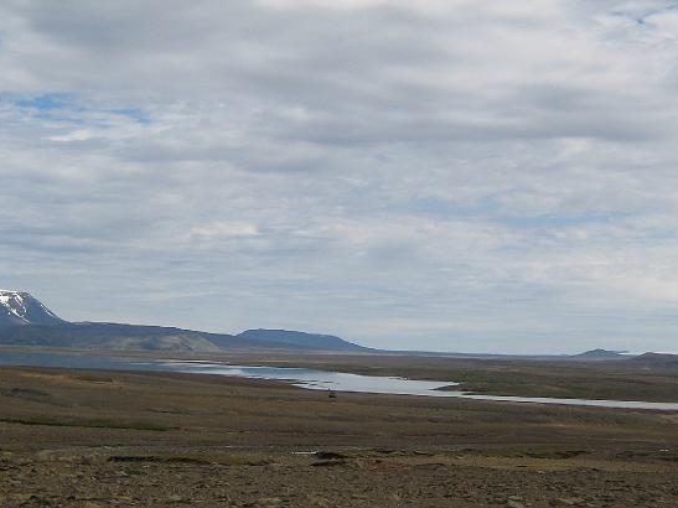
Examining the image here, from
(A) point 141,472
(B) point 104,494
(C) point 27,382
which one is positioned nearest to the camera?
(B) point 104,494

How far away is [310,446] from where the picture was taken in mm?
37877

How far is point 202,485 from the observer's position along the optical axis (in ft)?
67.0

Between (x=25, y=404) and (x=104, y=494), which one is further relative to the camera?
(x=25, y=404)

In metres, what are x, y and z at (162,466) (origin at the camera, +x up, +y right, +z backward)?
(-5.51, -4.53, -24.33)

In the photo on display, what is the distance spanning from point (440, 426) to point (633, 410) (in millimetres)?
28068

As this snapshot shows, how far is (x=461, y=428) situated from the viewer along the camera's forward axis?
51.2 m

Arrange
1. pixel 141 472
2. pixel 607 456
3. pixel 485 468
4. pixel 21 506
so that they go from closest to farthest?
pixel 21 506 < pixel 141 472 < pixel 485 468 < pixel 607 456

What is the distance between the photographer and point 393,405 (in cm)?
6778

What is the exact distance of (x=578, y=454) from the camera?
37513 mm

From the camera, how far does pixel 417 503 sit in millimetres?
19498

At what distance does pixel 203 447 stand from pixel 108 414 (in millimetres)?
16635

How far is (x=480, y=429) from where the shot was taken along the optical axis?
5073cm

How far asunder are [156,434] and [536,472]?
1796cm

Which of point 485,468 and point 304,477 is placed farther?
point 485,468

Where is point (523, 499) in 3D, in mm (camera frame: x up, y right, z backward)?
(-5498, 4119, -20521)

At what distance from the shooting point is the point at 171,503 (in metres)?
17.4

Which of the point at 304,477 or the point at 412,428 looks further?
the point at 412,428

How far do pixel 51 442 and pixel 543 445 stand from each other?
68.9 feet

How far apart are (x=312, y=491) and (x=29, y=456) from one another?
9.68 meters

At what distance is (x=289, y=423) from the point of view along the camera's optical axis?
49.5 metres

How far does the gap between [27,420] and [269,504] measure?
27951 millimetres

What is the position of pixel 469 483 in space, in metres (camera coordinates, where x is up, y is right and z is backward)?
(-5.88, 3.32, -23.58)
